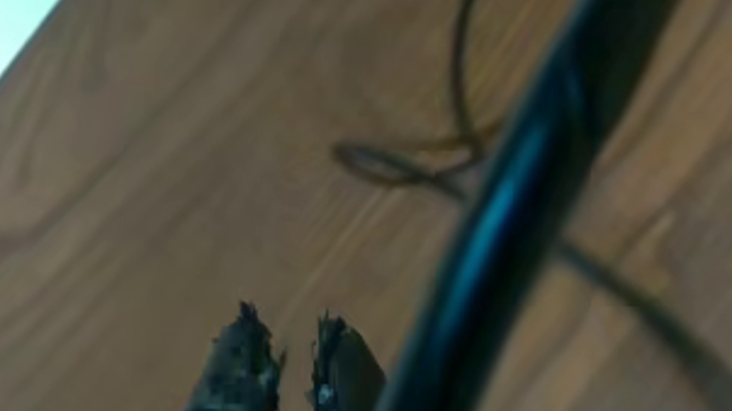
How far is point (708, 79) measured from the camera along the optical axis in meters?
0.364

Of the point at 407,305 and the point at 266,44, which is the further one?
the point at 266,44

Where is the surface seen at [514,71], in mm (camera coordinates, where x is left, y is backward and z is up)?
(-70, -384, 65)

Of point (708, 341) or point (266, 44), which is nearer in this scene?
point (708, 341)

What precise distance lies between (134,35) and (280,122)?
0.108 meters

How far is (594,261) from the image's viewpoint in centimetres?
36.4

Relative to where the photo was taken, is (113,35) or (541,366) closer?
(541,366)

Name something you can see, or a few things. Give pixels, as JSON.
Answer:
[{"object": "thick dark arm cable", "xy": [599, 100]}]

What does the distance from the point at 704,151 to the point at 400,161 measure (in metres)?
0.133

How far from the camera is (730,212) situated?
1.162 feet

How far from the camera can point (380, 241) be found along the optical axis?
38.7cm

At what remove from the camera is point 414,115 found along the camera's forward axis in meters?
0.392

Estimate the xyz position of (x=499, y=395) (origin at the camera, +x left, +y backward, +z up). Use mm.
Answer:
(-57, -365, -82)

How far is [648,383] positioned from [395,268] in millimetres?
116

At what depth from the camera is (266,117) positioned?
0.410 metres

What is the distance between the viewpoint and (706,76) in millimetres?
364

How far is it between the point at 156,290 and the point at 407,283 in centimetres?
13.1

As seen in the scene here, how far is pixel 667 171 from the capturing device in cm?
36.2
